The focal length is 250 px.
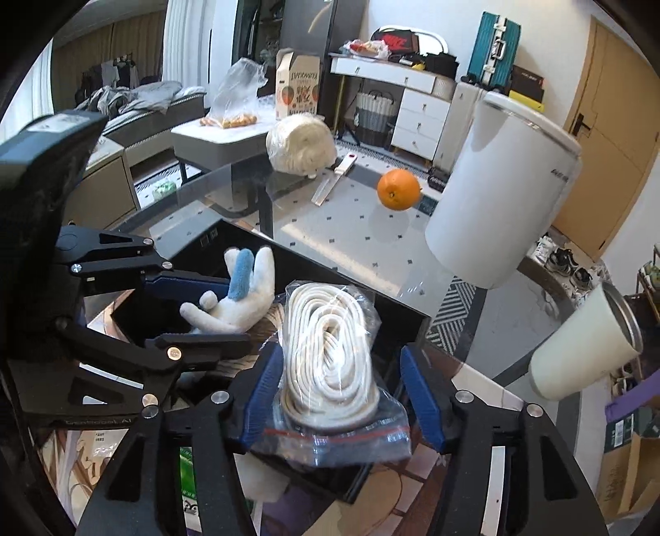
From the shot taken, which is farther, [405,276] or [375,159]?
[375,159]

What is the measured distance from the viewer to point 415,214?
1.244 feet

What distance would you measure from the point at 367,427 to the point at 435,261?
254 millimetres

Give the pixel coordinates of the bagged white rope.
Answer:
[330,355]

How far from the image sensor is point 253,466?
0.444ft

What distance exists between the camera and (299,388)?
121 millimetres

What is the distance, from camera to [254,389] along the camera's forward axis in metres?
0.079

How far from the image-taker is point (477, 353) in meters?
0.227

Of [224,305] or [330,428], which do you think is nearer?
[330,428]

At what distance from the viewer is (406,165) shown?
169.7 cm

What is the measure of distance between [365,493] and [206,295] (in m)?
0.171

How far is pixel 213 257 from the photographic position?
18.3cm

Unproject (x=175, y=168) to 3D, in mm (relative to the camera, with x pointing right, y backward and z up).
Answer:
(-1098, -1262, 771)

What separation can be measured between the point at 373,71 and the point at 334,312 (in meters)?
1.987

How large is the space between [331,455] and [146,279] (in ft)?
0.452

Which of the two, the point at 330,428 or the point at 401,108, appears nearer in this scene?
the point at 330,428

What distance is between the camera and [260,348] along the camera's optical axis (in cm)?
14.8

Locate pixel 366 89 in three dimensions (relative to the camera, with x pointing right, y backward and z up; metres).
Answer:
(0.218, -1.775, 1.777)
